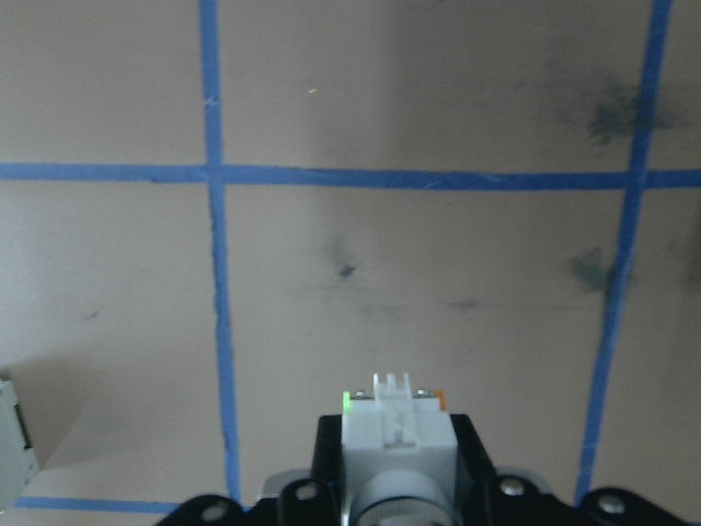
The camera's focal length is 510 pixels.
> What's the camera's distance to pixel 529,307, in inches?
Approximately 12.3 inches
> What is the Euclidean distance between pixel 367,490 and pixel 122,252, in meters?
Approximately 0.246 meters
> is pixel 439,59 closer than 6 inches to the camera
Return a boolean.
False
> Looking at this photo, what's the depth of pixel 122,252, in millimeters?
Approximately 315 millimeters
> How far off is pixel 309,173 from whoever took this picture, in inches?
Approximately 11.7 inches
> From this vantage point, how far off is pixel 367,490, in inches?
Approximately 5.1 inches
